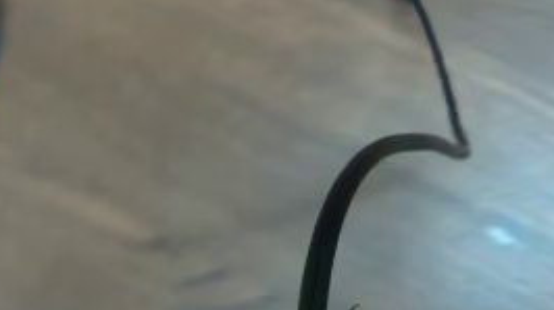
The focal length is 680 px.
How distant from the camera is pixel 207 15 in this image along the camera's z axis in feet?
1.289

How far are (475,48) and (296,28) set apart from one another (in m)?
0.100

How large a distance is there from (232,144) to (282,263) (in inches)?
2.79

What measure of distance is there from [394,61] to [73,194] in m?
0.196

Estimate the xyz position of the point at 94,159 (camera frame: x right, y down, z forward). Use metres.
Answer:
(-0.104, 0.002, 0.394)

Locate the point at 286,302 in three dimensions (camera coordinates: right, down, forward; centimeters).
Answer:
(0.5, 7.8, 36.3)

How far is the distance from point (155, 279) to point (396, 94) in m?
0.166

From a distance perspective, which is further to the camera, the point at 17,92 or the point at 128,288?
the point at 17,92

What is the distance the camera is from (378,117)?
0.366 metres

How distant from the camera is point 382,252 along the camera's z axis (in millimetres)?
356

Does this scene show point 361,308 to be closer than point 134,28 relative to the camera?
Yes

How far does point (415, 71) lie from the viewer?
0.366 metres

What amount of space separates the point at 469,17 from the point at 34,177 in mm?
263

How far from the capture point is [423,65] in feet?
1.198

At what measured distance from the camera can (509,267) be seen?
34.3 centimetres

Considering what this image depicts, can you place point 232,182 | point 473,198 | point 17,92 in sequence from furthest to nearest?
point 17,92 > point 232,182 > point 473,198

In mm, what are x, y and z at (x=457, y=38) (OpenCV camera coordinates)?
(99, -64, 364)

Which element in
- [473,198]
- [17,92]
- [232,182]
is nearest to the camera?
[473,198]

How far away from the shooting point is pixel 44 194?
0.396 metres

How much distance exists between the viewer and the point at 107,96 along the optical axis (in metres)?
0.397

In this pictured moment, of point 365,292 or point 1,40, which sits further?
point 1,40

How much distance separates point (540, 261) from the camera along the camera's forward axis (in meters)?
0.340

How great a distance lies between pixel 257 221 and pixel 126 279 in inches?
3.15
